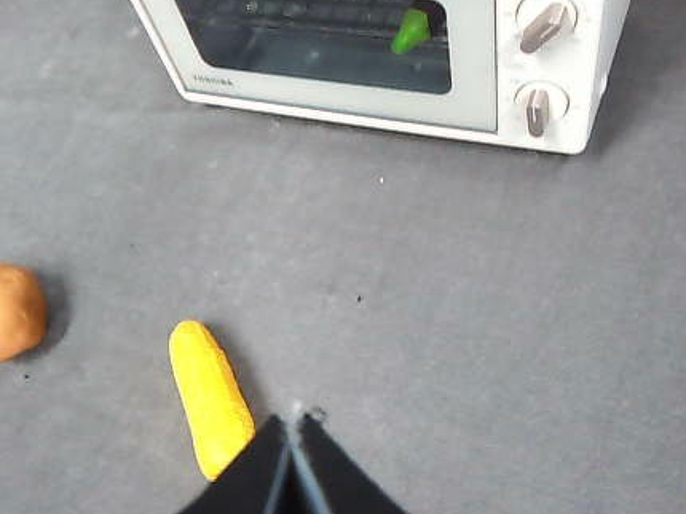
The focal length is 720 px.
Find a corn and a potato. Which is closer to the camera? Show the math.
Corn: pixel (209, 395), depth ≈ 49.6 cm
Potato: pixel (5, 310), depth ≈ 56.4 cm
Comparison: 49.6 < 56.4
Answer: corn
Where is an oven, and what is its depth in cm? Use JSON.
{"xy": [375, 15], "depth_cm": 53.9}
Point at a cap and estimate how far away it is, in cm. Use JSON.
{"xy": [409, 32], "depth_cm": 52.2}
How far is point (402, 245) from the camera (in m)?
0.568
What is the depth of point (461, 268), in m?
0.544
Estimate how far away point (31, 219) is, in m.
0.679
